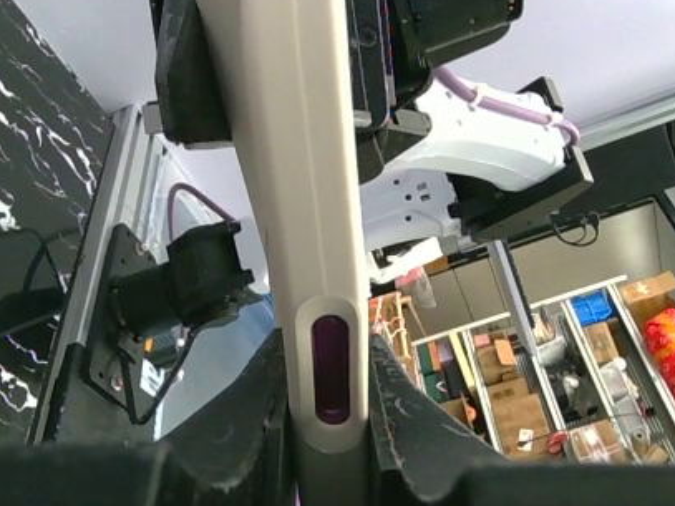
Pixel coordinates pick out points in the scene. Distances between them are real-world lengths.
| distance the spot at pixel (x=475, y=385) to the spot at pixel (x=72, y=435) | 376.9 centimetres. |
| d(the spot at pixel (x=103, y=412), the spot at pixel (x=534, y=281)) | 417.5 centimetres. |
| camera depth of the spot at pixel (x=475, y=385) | 405.4 centimetres. |
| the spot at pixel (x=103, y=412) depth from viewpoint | 55.7 centimetres. |
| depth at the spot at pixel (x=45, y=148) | 61.6 centimetres. |
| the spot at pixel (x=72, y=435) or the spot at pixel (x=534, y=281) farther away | The spot at pixel (x=534, y=281). |
